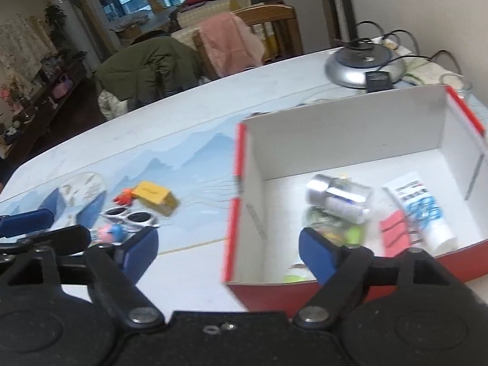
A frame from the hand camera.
**Measure the straight-line distance from the yellow block at 155,196 to the box at 381,136. No need to be exact. Tell me briefly.**
That's roughly 335 millimeters.

**width of the yellow block at 155,196? No need to be exact. Tell me briefly.**
It measures about 37 millimeters.

**Between the yellow block at 155,196 and the box at 381,136, which is further from where the shot was taken? Tell me briefly.**
The yellow block.

